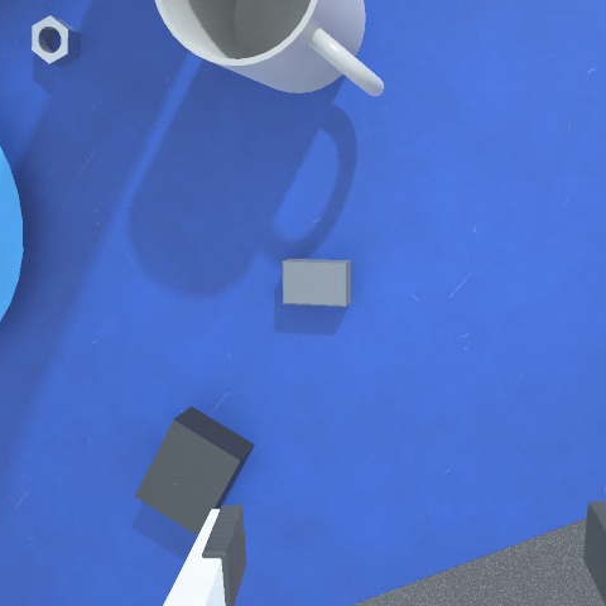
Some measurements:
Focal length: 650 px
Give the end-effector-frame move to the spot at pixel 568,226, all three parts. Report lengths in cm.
The displacement from the fingertips to the spot at pixel 568,226 in the end-effector frame is 11 centimeters right, 5 centimeters up and 24 centimeters forward.
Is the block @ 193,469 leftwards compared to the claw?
Yes.
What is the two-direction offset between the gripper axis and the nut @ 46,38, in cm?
To center the nut @ 46,38 on the tool axis, the gripper moves 23 centimeters left and 16 centimeters up.
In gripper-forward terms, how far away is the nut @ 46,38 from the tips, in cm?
Counting only the direction the gripper points, the nut @ 46,38 is ahead of the jaw tips by 30 centimeters.
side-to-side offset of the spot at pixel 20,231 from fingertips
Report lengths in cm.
The left/right gap between the gripper fingers and the spot at pixel 20,231 measures 25 centimeters left.
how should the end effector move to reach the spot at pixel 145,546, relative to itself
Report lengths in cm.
In the end effector's own frame, reaching the spot at pixel 145,546 takes a move of 18 centimeters left, 20 centimeters down and 27 centimeters forward.
